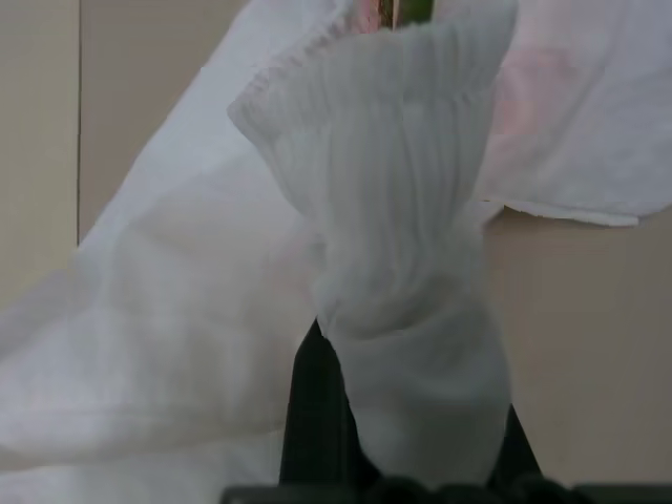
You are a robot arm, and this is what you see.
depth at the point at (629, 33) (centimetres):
16
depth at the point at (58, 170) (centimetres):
22
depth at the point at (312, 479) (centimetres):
6
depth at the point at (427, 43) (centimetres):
8
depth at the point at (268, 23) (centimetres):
19
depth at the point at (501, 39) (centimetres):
9
